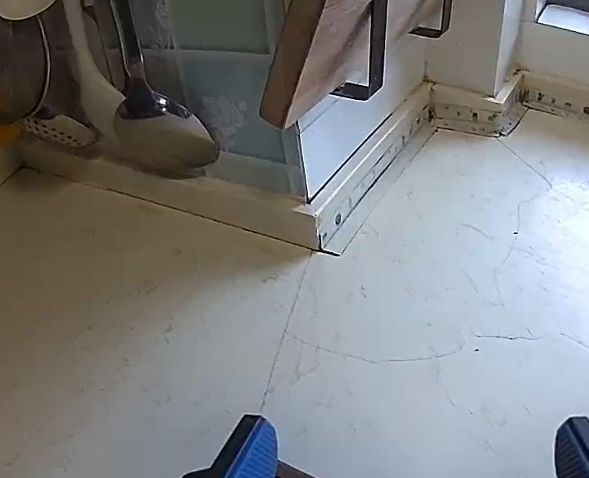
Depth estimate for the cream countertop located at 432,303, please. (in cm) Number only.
39.3
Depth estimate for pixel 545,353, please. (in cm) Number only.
33.9
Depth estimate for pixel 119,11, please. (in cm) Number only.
36.7
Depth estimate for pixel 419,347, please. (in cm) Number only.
36.5
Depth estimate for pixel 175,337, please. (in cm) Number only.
41.2
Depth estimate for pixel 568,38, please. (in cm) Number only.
54.7
